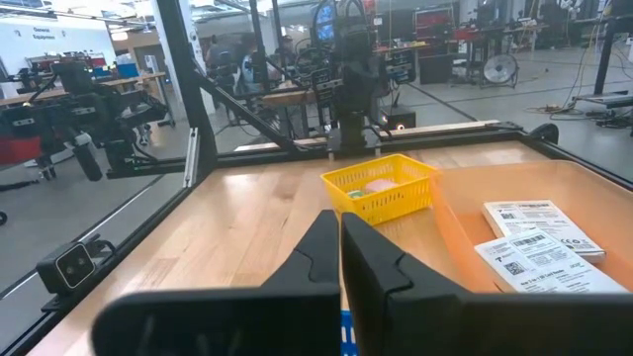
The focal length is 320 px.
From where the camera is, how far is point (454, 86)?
4.916 meters

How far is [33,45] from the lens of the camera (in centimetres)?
372.5

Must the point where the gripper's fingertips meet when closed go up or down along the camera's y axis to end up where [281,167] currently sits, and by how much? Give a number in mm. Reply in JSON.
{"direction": "up", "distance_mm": 41}

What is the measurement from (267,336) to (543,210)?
480 millimetres

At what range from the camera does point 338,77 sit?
22.57 inches

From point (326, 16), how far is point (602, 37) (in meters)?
4.581

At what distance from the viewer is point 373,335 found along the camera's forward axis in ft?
0.236

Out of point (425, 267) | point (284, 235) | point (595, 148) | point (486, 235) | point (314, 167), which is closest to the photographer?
point (425, 267)

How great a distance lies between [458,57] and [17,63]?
566.8 centimetres

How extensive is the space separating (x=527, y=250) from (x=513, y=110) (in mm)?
4016

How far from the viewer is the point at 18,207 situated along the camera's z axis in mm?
2928

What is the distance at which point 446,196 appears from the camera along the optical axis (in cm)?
45.2

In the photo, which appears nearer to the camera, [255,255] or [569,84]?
[255,255]

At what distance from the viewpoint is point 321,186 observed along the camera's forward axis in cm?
61.3

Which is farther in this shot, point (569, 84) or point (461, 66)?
point (461, 66)

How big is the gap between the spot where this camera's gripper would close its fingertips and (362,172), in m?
0.435

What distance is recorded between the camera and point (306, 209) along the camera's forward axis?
21.15 inches

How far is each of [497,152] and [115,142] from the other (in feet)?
2.891

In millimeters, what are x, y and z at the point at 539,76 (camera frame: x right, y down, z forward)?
(3192, -1428, 4522)

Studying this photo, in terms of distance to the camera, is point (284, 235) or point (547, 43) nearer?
point (284, 235)

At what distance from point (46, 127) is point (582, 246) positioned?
845 mm

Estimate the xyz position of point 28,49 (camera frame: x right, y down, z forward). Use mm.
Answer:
(-3330, -1476, 3701)

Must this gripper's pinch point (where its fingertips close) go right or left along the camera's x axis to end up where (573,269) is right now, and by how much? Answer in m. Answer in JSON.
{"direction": "right", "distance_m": 0.229}

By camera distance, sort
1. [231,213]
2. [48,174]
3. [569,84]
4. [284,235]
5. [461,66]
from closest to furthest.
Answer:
[284,235] → [231,213] → [48,174] → [569,84] → [461,66]

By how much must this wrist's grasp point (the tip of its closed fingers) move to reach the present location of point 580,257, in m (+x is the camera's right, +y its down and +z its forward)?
(0.245, 0.059, 0.197)

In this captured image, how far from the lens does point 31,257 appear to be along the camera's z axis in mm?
2019

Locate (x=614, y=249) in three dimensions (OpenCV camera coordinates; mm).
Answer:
(324, 79, 344)
